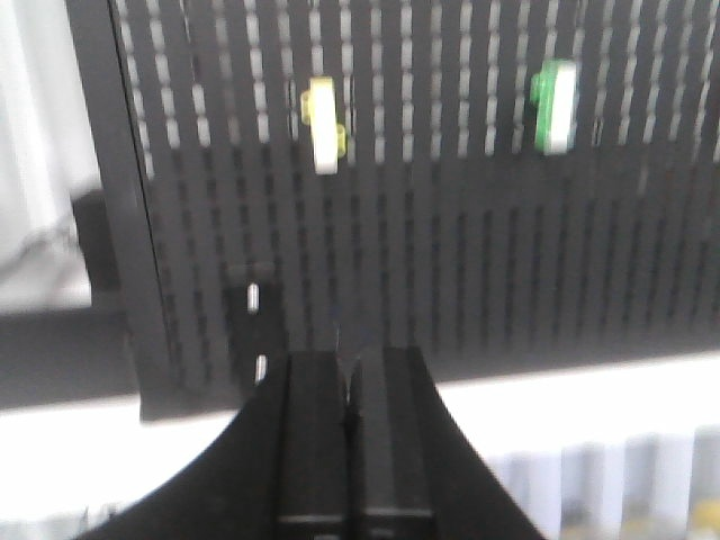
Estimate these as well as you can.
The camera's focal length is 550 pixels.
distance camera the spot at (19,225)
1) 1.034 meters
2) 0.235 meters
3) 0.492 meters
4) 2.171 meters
1)
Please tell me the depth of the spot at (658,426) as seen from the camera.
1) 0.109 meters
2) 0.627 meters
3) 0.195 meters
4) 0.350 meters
4)
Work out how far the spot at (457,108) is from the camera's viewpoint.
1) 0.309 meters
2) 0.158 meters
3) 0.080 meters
1)
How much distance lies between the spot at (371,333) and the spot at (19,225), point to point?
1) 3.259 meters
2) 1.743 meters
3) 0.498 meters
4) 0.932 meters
4)
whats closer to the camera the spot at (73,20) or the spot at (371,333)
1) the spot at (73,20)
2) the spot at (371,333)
1)
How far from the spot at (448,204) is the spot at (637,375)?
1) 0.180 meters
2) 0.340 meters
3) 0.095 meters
1)
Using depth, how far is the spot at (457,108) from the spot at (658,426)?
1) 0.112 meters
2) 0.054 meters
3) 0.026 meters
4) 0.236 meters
4)
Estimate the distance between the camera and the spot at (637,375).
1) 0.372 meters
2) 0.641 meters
1)
